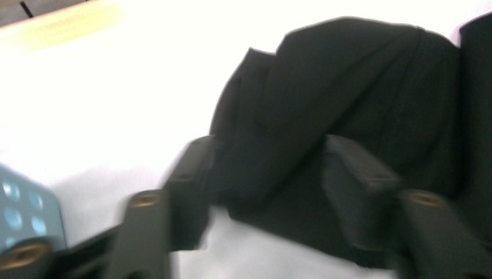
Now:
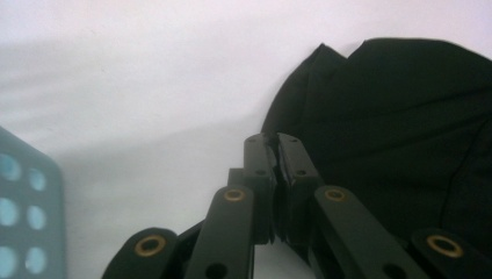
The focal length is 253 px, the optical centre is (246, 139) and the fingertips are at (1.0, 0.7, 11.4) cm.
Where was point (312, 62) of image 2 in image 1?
[244, 65]
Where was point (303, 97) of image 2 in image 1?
[238, 96]
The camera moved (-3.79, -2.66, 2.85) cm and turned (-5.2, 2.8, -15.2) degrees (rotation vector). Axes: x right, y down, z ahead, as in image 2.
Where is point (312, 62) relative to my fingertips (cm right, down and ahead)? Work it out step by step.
In image 1: (244, 65)
Lens distortion: small
Without the rotation = (244, 65) rotated by (5.2, -2.8, 15.2) degrees = (255, 40)
Parallax in x = 255 - 312 = -57 px
Pixels from centre = 255 - 246 = 9 px
Depth = (focal length * move right - pixels from centre * move ahead) / parallax = (253 * (-3.79) - 9 * 2.85) / (-57) = (-958.87 - 25.65) / (-57) = -984.52 / (-57) = 17.3 cm
Right of the camera = (x - centre x) * depth / focal length = (312 - 246) * 17.3 / 253 = 4.5 cm
Down from the camera = (y - centre y) * depth / focal length = (62 - 139) * 17.3 / 253 = -5.3 cm
From the fingertips = (right, down, depth) - fingertips = (4.5, -5.3, 17.3) - (1.0, 0.7, 11.4) = (3.5, -6.0, 5.9) cm
Would the fingertips close on that exact spot? no
